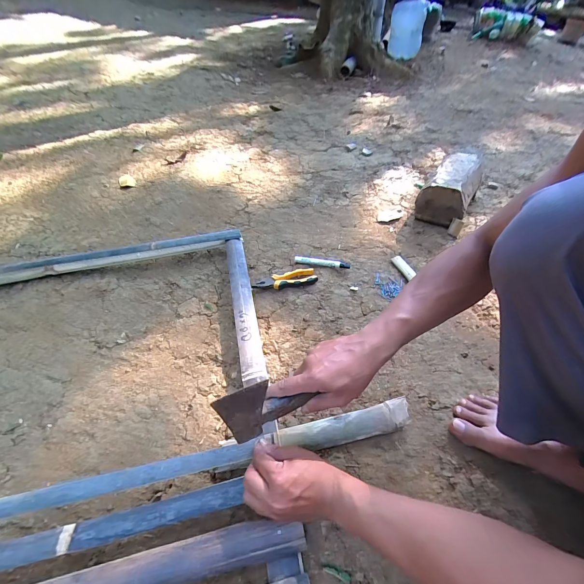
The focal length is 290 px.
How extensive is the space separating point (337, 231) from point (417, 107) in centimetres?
120.3

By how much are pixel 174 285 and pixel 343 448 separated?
1.719 ft

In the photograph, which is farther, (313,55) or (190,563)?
(313,55)

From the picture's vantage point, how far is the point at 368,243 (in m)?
0.833

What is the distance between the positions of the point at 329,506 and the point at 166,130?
1694 millimetres

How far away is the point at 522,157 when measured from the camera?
4.064 feet

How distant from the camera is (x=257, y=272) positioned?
74.8 cm

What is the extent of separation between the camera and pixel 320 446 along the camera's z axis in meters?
0.458

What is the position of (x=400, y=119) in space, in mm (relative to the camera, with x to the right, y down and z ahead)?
(538, -856, 1456)

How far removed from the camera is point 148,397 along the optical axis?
537 millimetres

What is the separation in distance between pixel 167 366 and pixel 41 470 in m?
0.234

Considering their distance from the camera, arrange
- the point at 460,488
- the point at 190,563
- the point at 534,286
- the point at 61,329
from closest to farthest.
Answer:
the point at 534,286, the point at 190,563, the point at 460,488, the point at 61,329

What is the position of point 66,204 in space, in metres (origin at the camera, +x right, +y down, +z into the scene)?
(-0.756, -0.293, 0.986)

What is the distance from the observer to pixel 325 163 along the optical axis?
117.9 centimetres

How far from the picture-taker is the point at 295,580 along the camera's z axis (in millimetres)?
351

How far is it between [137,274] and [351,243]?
1.900 feet

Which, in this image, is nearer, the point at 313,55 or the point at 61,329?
the point at 61,329

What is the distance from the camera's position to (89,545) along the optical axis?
37.0 centimetres

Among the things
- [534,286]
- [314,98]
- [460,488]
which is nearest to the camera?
[534,286]

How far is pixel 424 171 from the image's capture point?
112.5 cm

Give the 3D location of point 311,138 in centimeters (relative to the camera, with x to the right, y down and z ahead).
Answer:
(8.7, -70.4, 134.5)

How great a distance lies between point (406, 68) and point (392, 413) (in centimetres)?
268.2

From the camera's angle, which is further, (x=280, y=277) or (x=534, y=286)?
(x=280, y=277)
